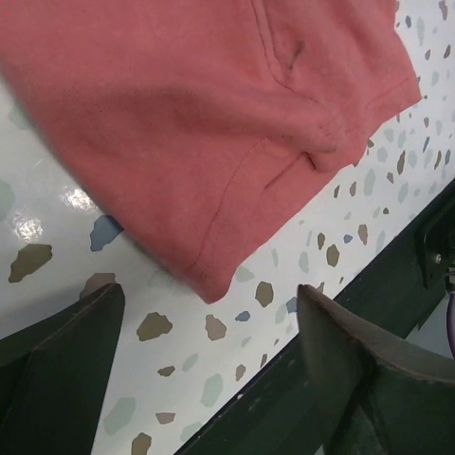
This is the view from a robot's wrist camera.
Please estimate the fingertips' distance from the cloth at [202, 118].
Answer:
80 mm
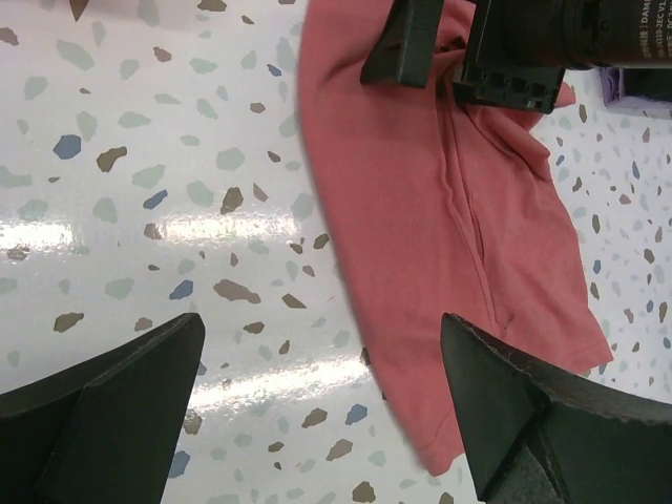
Please estimate the fingertips' distance from the cloth at [448, 219].
Answer:
218 mm
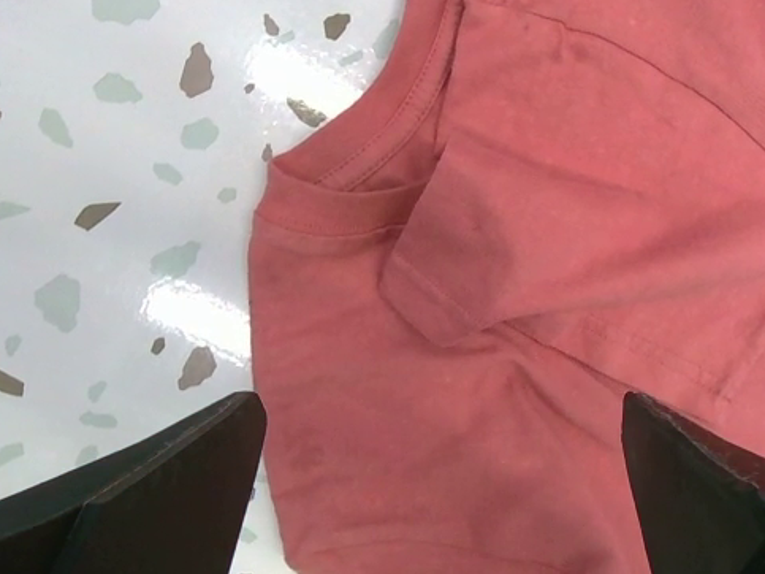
Please estimate the fingertips' distance from the cloth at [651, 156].
Answer:
178 mm
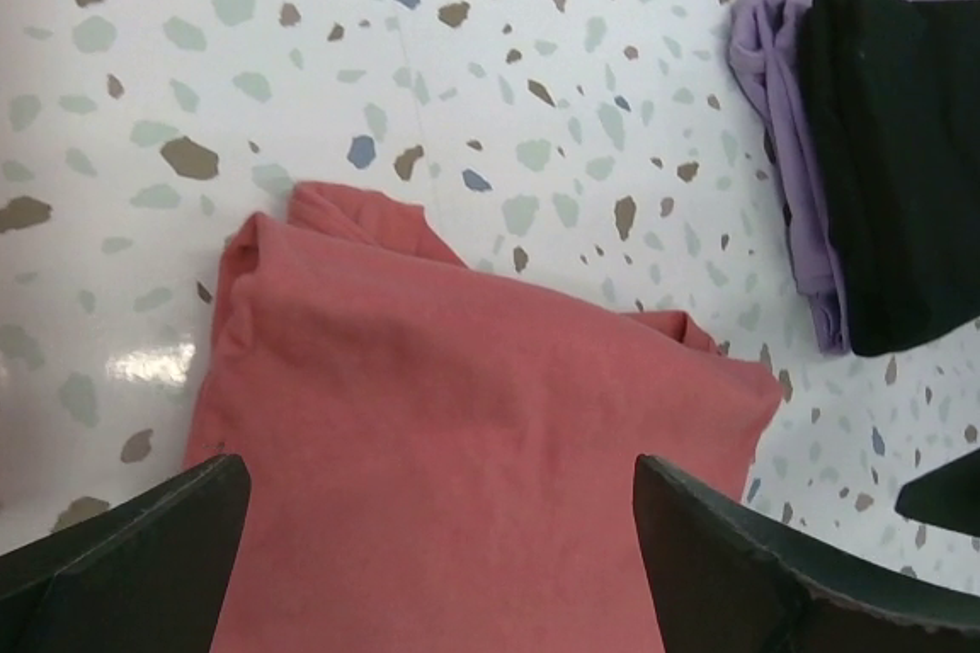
Please estimate the fingertips' distance from the cloth at [902, 80].
Answer:
396 mm
